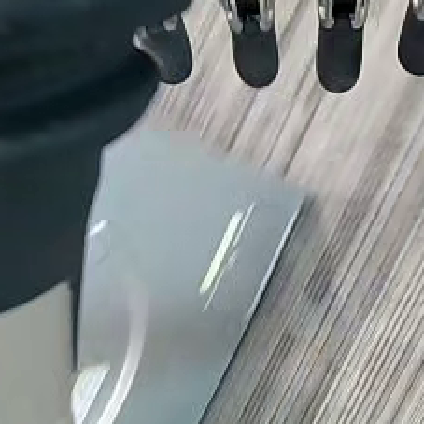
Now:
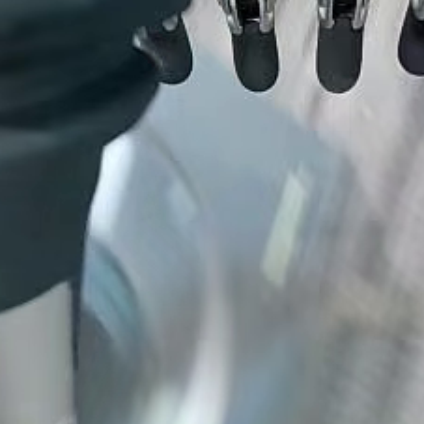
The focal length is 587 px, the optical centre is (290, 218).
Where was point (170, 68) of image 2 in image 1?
on the gripper
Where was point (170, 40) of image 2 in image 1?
on the gripper
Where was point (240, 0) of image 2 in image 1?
on the gripper
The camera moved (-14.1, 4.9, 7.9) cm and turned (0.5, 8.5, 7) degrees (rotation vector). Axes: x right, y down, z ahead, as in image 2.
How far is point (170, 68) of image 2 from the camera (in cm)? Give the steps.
In image 1: it moves with the camera, so can't triangulate
Estimated depth: about 17.6 cm
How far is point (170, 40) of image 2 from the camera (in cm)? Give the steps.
In image 1: it moves with the camera, so can't triangulate
Estimated depth: about 16.5 cm
